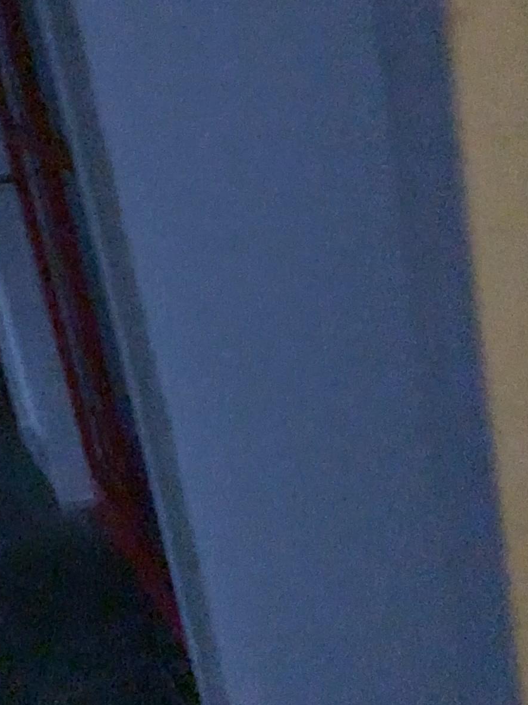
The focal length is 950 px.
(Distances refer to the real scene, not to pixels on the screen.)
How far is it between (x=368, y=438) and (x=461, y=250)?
0.30m

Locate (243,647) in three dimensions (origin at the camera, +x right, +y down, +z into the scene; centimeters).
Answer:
(-3, 41, 138)

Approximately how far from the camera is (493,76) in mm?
458

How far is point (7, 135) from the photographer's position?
85.9 inches

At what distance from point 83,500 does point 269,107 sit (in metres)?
2.17

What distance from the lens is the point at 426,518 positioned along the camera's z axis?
0.70 m

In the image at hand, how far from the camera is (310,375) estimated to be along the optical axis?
0.83m

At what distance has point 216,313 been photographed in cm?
102

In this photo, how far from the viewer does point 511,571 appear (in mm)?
570

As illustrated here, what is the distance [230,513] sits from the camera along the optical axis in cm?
123

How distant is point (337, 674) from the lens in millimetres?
1022

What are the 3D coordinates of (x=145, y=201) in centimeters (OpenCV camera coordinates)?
(-14, -18, 112)

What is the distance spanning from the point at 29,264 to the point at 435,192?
2.01 m

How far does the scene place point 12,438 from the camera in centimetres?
327

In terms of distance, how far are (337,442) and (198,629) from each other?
2.70ft

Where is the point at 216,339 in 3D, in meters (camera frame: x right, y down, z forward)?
(-0.05, -0.01, 1.05)
